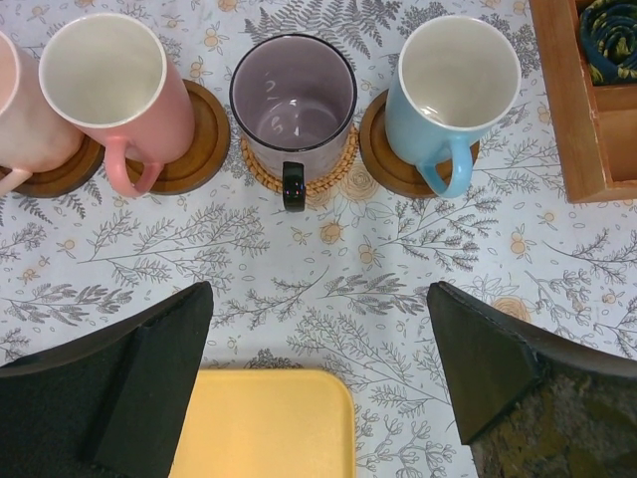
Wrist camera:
As seen in the photo, which lies farther from the camera: the surface at column 122, row 393 or the surface at column 117, row 261? surface at column 117, row 261
Tell me if the surface at column 256, row 77 is farther away than the surface at column 480, row 162. Yes or no? No
In this picture, how far from the camera is the surface at column 336, row 263, in metres? Just the number. 0.346
From where this photo was taken, how far away is the surface at column 308, row 313, in metres? Just the number. 0.339
